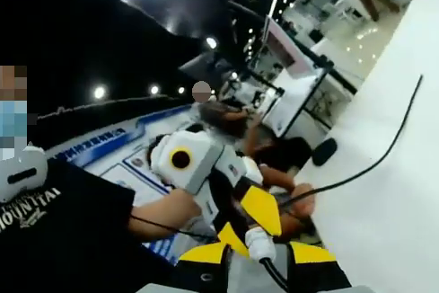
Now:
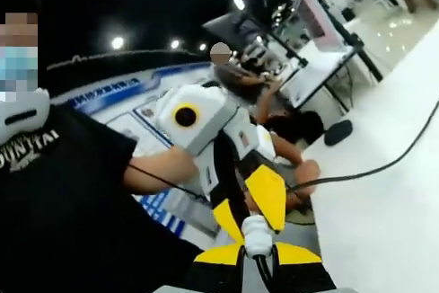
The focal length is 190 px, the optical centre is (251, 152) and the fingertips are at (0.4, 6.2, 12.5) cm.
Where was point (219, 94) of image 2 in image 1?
[206, 136]
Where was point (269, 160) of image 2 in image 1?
[258, 183]
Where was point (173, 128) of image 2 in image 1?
[171, 171]
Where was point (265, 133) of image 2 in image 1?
[251, 162]
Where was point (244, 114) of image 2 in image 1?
[230, 149]
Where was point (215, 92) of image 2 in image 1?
[202, 135]
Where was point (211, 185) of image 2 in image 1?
[213, 215]
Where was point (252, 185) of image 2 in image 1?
[247, 204]
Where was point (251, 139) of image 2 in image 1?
[239, 169]
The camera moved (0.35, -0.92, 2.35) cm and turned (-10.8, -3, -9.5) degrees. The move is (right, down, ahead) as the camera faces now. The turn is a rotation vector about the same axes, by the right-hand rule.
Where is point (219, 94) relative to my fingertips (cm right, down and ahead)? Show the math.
Same point in image 1: (206, 136)
Lens distortion: small
Corrected for the turn = (206, 136) rotated by (10.8, 3, 9.5) degrees = (221, 93)
Shift in x = 221 - 219 = 2 px, too small to triangulate
Estimated depth ≈ 18.5 cm
Right of the camera ≈ -3.2 cm
Down from the camera ≈ -5.8 cm
Offset = (right, down, depth) - fingertips = (-3.2, -5.8, 18.5) - (0.4, 6.2, 12.5) = (-3.6, -12.0, 6.0) cm
Between the fingers? no
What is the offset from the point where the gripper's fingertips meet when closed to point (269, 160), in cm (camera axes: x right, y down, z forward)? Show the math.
Same point in image 1: (258, 183)
Lens distortion: small
Corrected for the turn = (258, 183) rotated by (10.8, 3, 9.5) degrees = (266, 149)
Shift in y = 149 - 160 = -11 px
Pixels from centre = 149 - 152 = -3 px
Depth = (focal length × move down - pixels from centre × move ahead) / shift = (190 × (-0.92) - (-3) × 2.35) / (-11) = (-174.8 - (-7.05)) / (-11) = -167.75 / (-11) = 15.2 cm
Right of the camera = (x - centre x) × depth / focal length = (269 - 251) × 15.2 / 190 = 1.4 cm
Down from the camera = (y - centre y) × depth / focal length = (160 - 152) × 15.2 / 190 = 0.6 cm
Offset = (right, down, depth) - fingertips = (1.4, 0.6, 15.2) - (0.4, 6.2, 12.5) = (1.0, -5.6, 2.7) cm
Between the fingers? no
